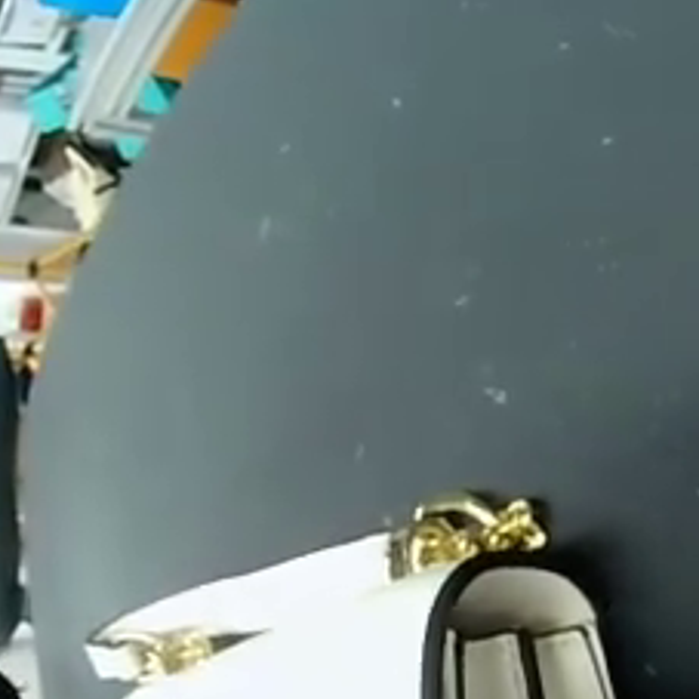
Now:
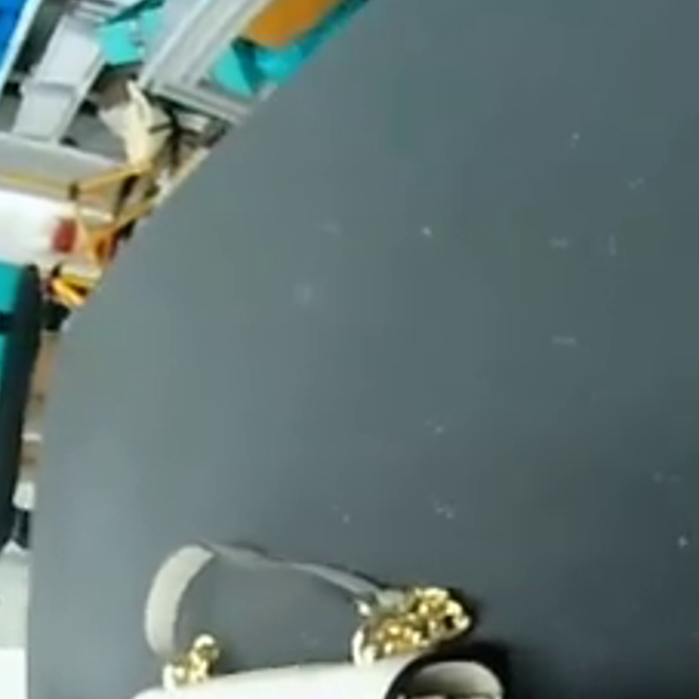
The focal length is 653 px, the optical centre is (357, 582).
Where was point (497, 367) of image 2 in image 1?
[524, 207]
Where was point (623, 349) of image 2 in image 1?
[684, 133]
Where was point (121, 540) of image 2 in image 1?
[113, 576]
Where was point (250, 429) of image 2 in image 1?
[231, 398]
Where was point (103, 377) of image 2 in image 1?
[72, 411]
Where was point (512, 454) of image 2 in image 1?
[574, 297]
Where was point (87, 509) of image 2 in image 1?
[76, 555]
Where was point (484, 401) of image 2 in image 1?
[519, 250]
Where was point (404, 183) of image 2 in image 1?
[360, 74]
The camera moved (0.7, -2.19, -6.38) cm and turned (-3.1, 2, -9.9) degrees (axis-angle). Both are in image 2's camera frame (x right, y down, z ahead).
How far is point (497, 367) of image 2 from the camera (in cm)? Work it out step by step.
Match in image 1: (524, 207)
Lens distortion: too large to triangulate
Depth ≈ 19.5 cm
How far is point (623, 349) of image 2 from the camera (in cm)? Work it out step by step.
Match in image 1: (684, 133)
Lens distortion: too large to triangulate
Depth ≈ 16.1 cm
